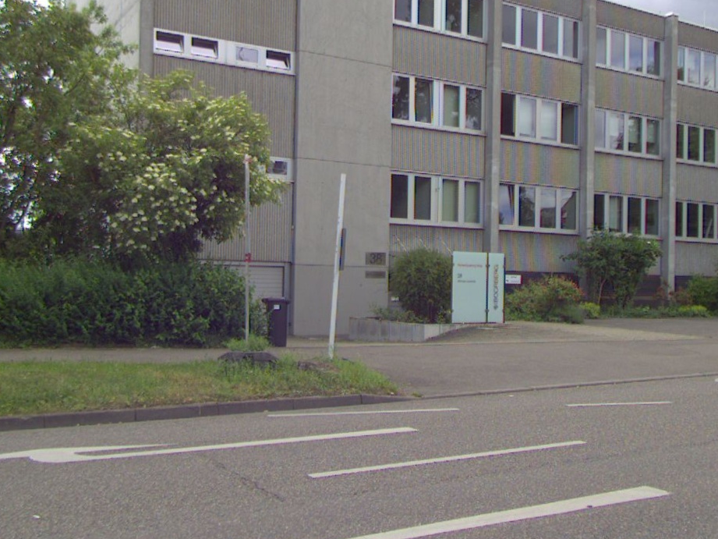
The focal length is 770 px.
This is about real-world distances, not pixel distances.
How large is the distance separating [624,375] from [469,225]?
1587cm

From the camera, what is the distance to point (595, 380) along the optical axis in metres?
11.9

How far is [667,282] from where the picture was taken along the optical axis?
3352 centimetres

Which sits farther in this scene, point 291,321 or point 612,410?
point 291,321

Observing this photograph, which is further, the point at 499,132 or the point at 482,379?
the point at 499,132

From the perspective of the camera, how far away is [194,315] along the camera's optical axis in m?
13.9

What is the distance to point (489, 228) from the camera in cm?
2810

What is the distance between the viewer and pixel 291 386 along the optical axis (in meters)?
9.64

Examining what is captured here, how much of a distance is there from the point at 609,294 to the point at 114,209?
22.3 m

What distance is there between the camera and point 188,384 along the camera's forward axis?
922cm

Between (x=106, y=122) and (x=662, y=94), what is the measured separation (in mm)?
26852

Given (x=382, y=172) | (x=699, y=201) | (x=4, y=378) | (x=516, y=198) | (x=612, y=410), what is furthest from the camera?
(x=699, y=201)

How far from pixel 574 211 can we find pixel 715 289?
685 cm

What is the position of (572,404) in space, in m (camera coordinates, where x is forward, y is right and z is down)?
(9.30, 2.49, 1.52)

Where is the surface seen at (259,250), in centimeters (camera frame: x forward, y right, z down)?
(2345, -307, -55)

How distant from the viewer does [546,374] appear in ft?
40.3

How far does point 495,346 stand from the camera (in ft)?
47.4

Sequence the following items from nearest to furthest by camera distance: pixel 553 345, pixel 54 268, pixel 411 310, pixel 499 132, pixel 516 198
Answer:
pixel 54 268 < pixel 553 345 < pixel 411 310 < pixel 499 132 < pixel 516 198

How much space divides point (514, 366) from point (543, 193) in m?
21.0

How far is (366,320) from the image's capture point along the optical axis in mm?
21343

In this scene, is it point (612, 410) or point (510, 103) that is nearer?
point (612, 410)

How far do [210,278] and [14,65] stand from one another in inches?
215

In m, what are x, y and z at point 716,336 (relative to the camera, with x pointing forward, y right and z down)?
(17.19, 7.60, 1.38)
